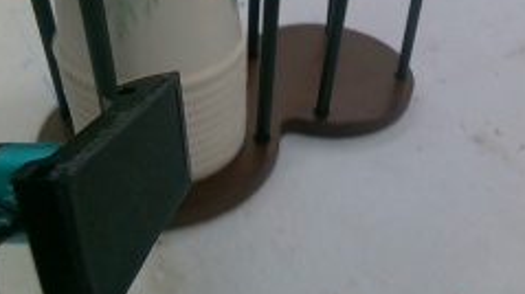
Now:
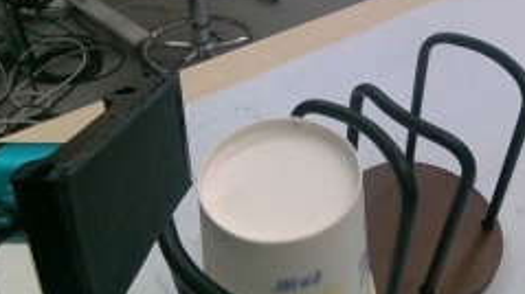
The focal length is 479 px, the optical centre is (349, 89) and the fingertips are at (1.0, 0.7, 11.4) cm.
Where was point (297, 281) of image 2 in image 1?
out of view
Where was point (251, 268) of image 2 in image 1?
out of view
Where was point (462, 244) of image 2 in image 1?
[369, 86]
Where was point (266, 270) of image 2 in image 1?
out of view
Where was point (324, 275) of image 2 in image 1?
out of view
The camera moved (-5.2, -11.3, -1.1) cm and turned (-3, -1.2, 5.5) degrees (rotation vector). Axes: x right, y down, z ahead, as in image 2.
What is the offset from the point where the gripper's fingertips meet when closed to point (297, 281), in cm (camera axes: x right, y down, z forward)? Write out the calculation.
Same point in image 1: out of view, so can't triangulate
Estimated depth: about 14.5 cm
Right of the camera = (x - centre x) * depth / focal length = (297 - 349) * 14.5 / 479 = -1.6 cm
Down from the camera = (y - centre y) * depth / focal length = (281 - 89) * 14.5 / 479 = 5.8 cm
Offset = (right, down, depth) - fingertips = (-1.6, 5.8, 14.5) - (1.0, 0.7, 11.4) = (-2.6, 5.1, 3.1) cm
Between the fingers? no
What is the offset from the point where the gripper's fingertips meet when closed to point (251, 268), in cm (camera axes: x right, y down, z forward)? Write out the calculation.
Same point in image 1: out of view, so can't triangulate
Estimated depth: about 14.1 cm
Right of the camera = (x - centre x) * depth / focal length = (251 - 349) * 14.1 / 479 = -2.9 cm
Down from the camera = (y - centre y) * depth / focal length = (268 - 89) * 14.1 / 479 = 5.3 cm
Offset = (right, down, depth) - fingertips = (-2.9, 5.3, 14.1) - (1.0, 0.7, 11.4) = (-3.9, 4.6, 2.7) cm
Between the fingers? no
